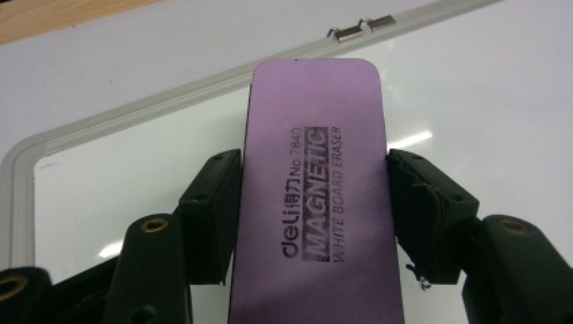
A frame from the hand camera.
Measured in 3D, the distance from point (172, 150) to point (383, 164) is 5 in.
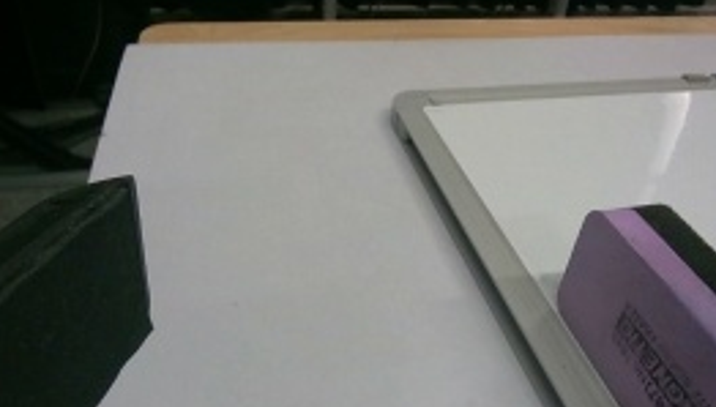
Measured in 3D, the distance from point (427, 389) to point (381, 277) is 2 in.
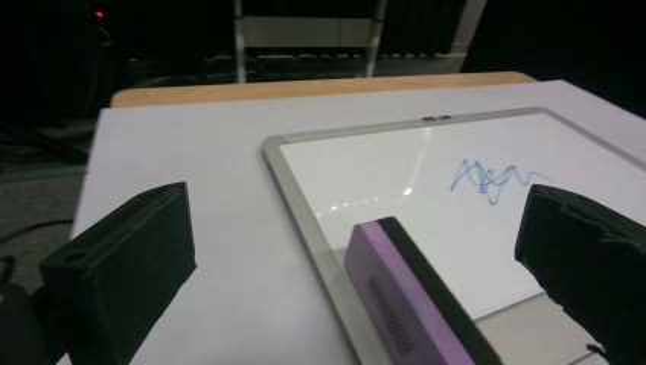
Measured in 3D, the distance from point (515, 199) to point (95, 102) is 62 in.
